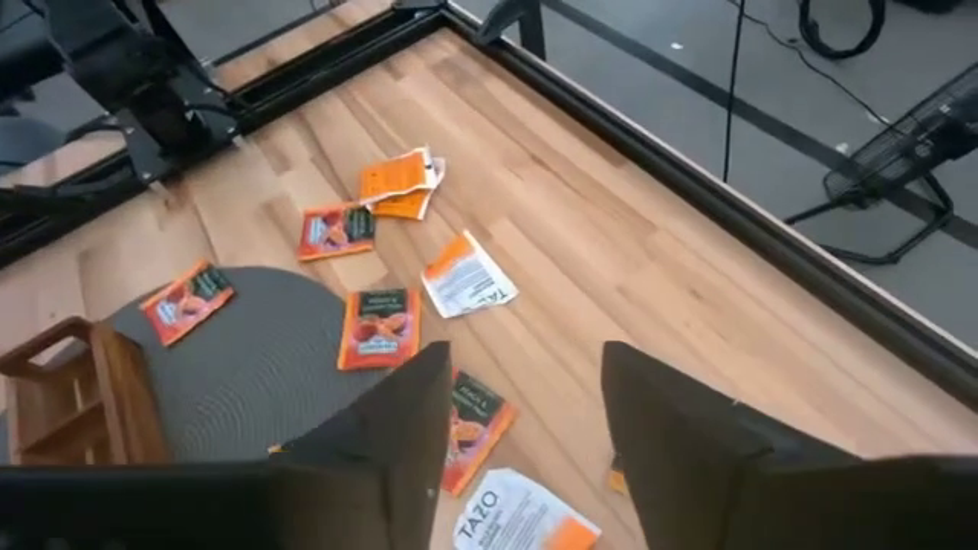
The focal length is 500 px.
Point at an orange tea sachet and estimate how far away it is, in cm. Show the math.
Position in the image: (382, 323)
Edge pixels: (344, 329), (419, 329)
Size in pixels = 419 - 344 = 75 px
Actual size ≈ 6.5 cm
Depth = focal length × actual size / size in pixels = 500 × 6.5 / 75 = 43.3 cm
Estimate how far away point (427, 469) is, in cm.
7.8
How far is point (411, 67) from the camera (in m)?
0.632
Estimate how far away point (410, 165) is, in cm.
51.5
